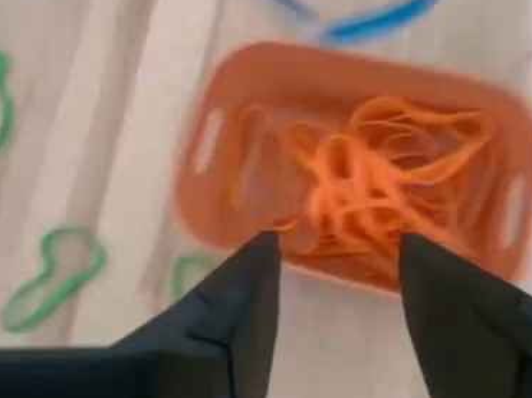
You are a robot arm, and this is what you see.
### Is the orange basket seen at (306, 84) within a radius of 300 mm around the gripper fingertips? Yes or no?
yes

